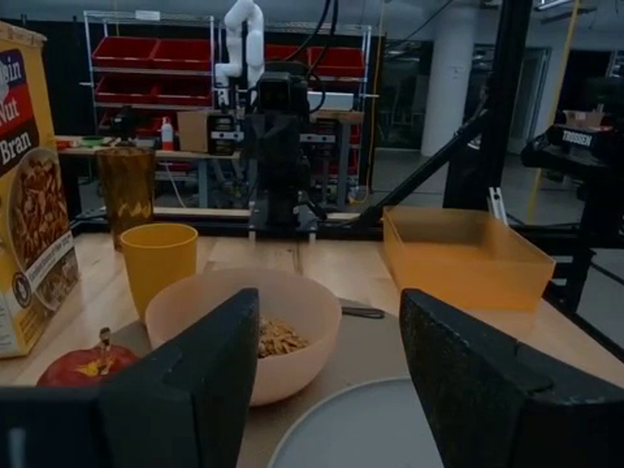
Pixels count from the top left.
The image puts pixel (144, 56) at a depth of 396.7 cm.
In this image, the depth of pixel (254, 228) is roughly 74.3 cm.
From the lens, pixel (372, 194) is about 459.5 cm away.
